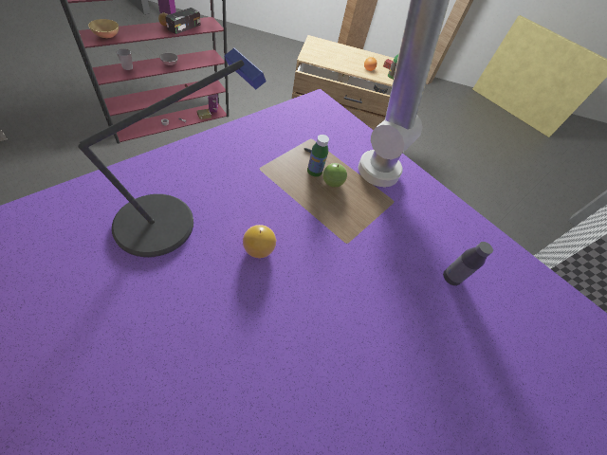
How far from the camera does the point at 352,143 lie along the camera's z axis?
1.02m

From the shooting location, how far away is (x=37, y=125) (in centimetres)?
210.8

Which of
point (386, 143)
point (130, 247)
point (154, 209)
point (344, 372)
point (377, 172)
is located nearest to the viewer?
point (344, 372)

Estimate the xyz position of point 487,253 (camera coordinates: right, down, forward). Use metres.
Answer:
(0.377, 0.053, 0.671)

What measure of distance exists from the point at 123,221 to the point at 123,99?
5.720 ft

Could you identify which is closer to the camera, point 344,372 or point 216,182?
point 344,372

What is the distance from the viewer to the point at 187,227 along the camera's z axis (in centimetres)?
73.0

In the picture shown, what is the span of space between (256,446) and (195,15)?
2152 mm

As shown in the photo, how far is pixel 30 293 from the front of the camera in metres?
0.61

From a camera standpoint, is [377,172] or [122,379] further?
[377,172]

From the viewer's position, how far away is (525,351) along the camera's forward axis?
706 mm

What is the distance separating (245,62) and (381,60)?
5.439ft

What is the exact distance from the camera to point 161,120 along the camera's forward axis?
227.9cm

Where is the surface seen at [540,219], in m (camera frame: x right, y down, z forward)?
(1.695, -0.058, 2.349)

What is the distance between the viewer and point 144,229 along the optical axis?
0.71 m

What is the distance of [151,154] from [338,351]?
67.3 centimetres

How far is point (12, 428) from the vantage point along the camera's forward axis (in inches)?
19.58

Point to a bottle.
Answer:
(319, 155)
